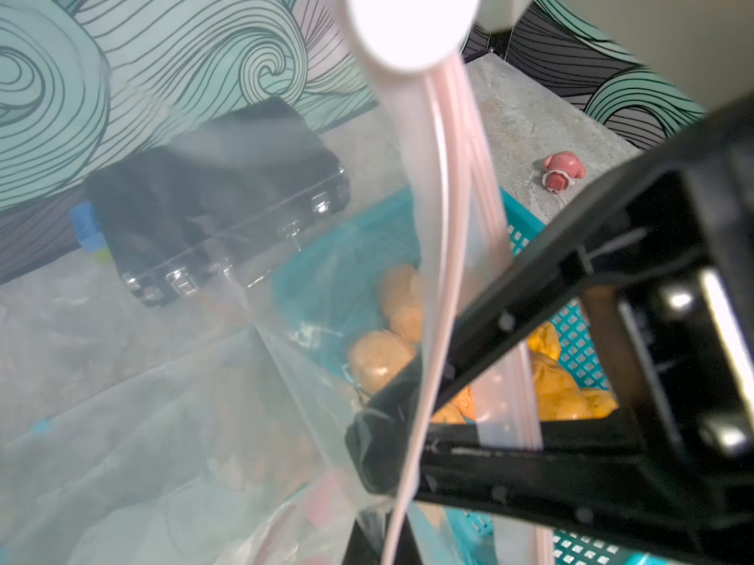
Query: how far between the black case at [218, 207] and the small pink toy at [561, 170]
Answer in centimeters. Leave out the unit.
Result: 48.7
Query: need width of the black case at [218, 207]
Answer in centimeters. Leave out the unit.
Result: 29.6
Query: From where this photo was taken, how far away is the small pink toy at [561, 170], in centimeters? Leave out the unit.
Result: 52.1
